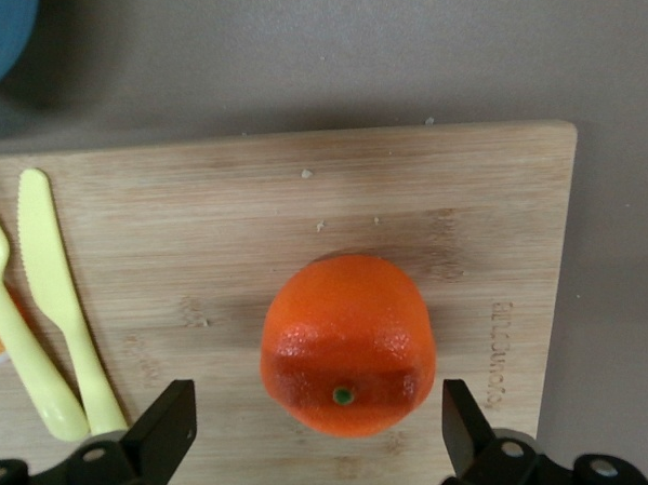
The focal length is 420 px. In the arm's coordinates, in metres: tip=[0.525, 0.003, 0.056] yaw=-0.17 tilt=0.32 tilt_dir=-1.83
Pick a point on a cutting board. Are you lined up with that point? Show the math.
Cutting board: at (321, 227)
Spot straight below the gripper: (320, 388)
Offset right in the image ≈ -0.002 m
Offset up in the image ≈ 0.047 m
Image right, in the arm's axes = (cos(yaw), sin(yaw)) = (cos(-0.17), sin(-0.17)) = (0.986, -0.169)
Image up, in the arm's axes = (-sin(yaw), cos(yaw)) = (0.169, 0.986)
Move = offset right · image right + offset up · image up = -0.002 · (0.986, -0.169) + 0.047 · (0.169, 0.986) = (0.006, 0.047) m
Target = tip + move = (0.525, 0.003) + (0.006, 0.047) = (0.531, 0.050) m
Distance to move = √(0.006² + 0.047²) = 0.047 m
Lined up (within 0.02 m)? 0.047 ≥ 0.02, so no
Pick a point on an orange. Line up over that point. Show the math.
Orange: at (348, 345)
Spot straight below the gripper: (320, 388)
Offset right in the image ≈ 0.011 m
Offset up in the image ≈ 0.025 m
Image right, in the arm's axes = (cos(yaw), sin(yaw)) = (cos(-0.17), sin(-0.17)) = (0.986, -0.169)
Image up, in the arm's axes = (-sin(yaw), cos(yaw)) = (0.169, 0.986)
Move = offset right · image right + offset up · image up = 0.011 · (0.986, -0.169) + 0.025 · (0.169, 0.986) = (0.015, 0.023) m
Target = tip + move = (0.525, 0.003) + (0.015, 0.023) = (0.540, 0.026) m
Distance to move = √(0.015² + 0.023²) = 0.027 m
Lined up before the move (within 0.02 m)? 0.027 ≥ 0.02, so no
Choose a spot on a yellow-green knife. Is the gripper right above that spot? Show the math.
Yellow-green knife: at (57, 291)
Spot straight below the gripper: (320, 388)
Offset right in the image ≈ -0.131 m
Offset up in the image ≈ 0.018 m
Image right, in the arm's axes = (cos(yaw), sin(yaw)) = (cos(-0.17), sin(-0.17)) = (0.986, -0.169)
Image up, in the arm's axes = (-sin(yaw), cos(yaw)) = (0.169, 0.986)
Move = offset right · image right + offset up · image up = -0.131 · (0.986, -0.169) + 0.018 · (0.169, 0.986) = (-0.126, 0.040) m
Target = tip + move = (0.525, 0.003) + (-0.126, 0.040) = (0.399, 0.043) m
Distance to move = √((-0.126)² + 0.040²) = 0.132 m
Lined up (within 0.02 m)? 0.132 ≥ 0.02, so no
